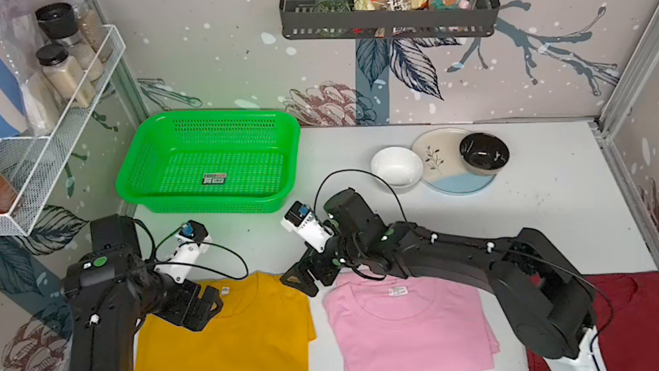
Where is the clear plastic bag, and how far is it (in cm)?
(17, 10), 71.8 cm
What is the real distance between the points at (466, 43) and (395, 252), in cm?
63.7
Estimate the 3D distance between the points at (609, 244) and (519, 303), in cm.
59.5
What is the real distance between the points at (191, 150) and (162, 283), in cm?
54.9
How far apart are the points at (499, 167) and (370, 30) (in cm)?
43.5
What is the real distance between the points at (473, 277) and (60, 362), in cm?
79.8
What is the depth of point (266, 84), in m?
1.201
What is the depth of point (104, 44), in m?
0.877
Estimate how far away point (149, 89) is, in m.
1.182
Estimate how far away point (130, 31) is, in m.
1.067
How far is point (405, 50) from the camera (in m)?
1.146
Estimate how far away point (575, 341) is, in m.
0.553
